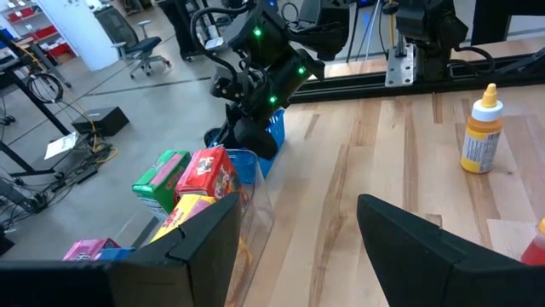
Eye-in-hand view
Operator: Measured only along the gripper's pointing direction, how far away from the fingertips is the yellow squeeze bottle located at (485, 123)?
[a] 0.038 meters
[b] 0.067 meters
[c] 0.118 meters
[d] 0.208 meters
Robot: [d] 0.208 meters
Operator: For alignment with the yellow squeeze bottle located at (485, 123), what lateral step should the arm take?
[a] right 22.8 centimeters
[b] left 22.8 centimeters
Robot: [a] right 22.8 centimeters
